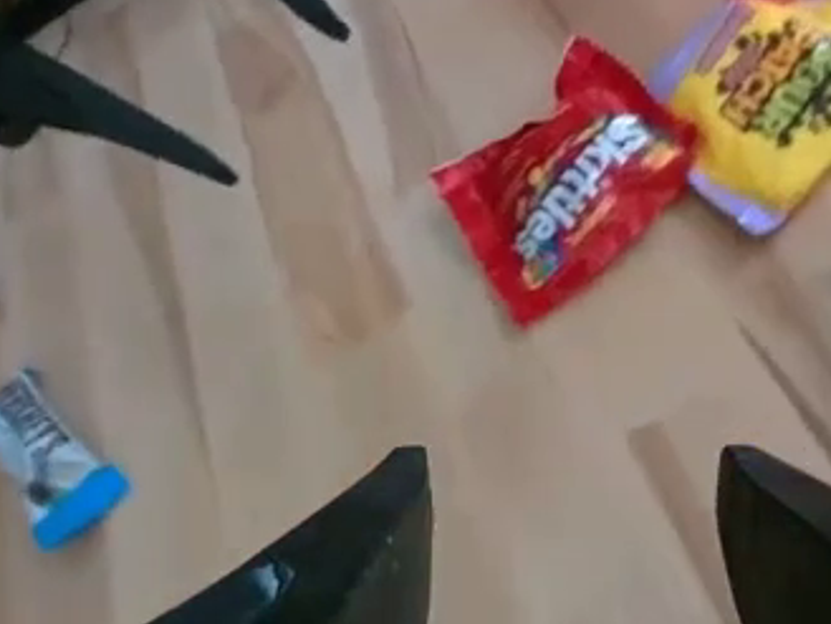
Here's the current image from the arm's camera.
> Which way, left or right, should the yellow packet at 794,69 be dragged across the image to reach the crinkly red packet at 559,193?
left
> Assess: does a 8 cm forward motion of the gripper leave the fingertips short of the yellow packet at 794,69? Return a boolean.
true
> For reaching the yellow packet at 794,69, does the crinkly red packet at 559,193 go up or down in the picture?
up
